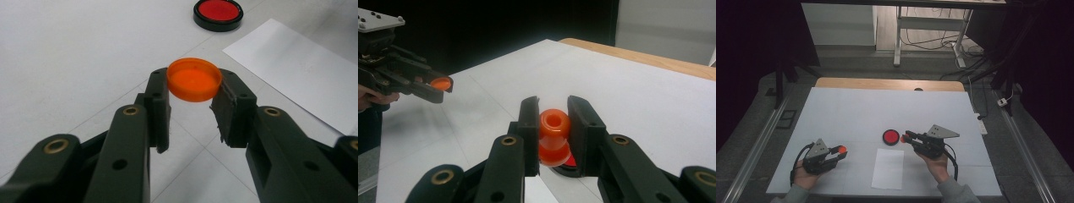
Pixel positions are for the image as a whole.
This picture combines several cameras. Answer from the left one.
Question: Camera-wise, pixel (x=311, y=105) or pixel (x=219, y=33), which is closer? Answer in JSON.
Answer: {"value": "pixel (x=311, y=105)"}

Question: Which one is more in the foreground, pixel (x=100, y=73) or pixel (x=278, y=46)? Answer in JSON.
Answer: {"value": "pixel (x=100, y=73)"}

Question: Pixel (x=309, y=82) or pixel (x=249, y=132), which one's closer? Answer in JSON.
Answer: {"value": "pixel (x=249, y=132)"}

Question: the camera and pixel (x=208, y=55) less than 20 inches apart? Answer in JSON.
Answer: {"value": true}

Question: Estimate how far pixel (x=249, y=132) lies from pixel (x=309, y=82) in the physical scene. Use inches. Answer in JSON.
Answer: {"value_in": 6.4}

